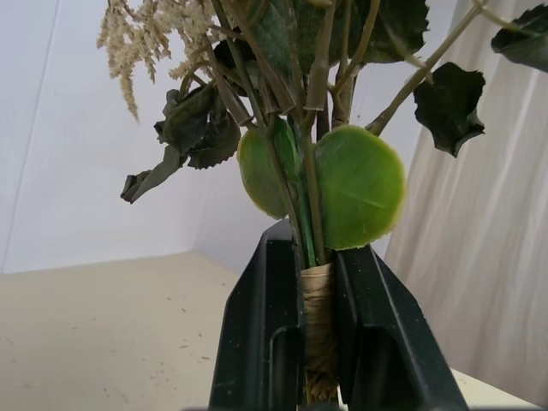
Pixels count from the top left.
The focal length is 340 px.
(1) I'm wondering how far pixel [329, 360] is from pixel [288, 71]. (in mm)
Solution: 66 millimetres
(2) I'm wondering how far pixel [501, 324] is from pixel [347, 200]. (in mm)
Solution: 1364 millimetres
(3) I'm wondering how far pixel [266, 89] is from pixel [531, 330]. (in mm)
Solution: 1388 millimetres
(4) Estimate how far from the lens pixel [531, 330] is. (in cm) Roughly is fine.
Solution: 109 centimetres
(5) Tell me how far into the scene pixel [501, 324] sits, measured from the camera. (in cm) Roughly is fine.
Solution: 113 centimetres
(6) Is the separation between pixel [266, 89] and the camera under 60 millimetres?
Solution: no
